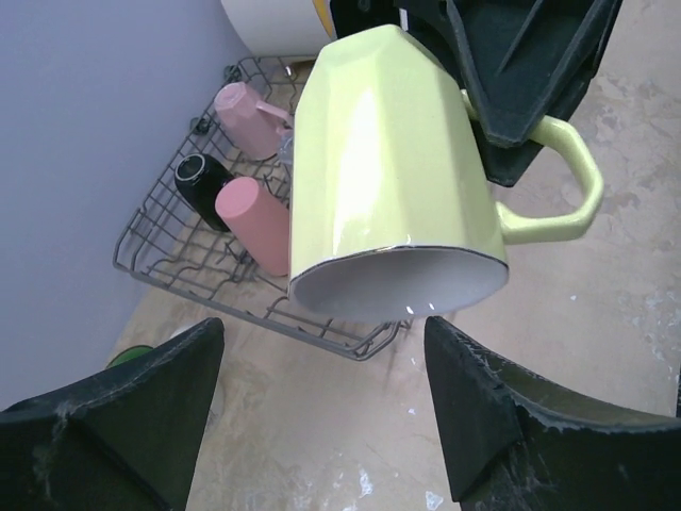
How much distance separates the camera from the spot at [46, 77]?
Approx. 20.0 inches
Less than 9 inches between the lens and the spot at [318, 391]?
Nope
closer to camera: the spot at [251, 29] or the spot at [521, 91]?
The spot at [521, 91]
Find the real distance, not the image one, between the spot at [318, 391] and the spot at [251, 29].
Approx. 23.0 inches
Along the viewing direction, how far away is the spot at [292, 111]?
Approx. 29.3 inches
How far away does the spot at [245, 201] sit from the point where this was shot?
Approx. 19.2 inches
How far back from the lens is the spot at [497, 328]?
Approx. 17.9 inches
